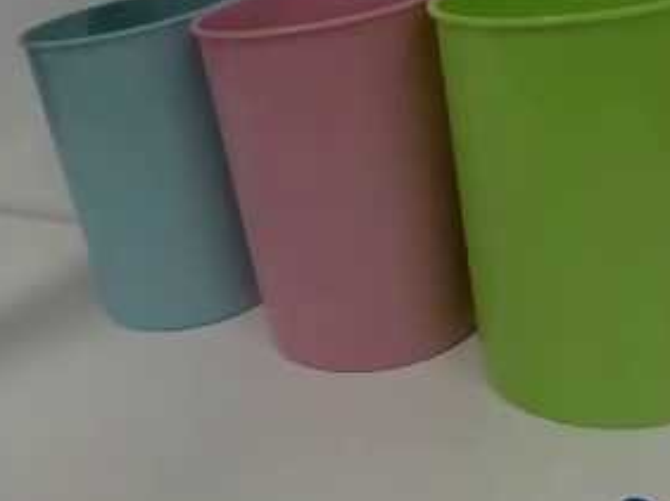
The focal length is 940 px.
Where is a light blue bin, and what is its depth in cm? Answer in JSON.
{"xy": [129, 110], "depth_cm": 57.8}
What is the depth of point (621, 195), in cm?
40.8
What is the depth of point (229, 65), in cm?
50.1
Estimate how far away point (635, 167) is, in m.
0.400
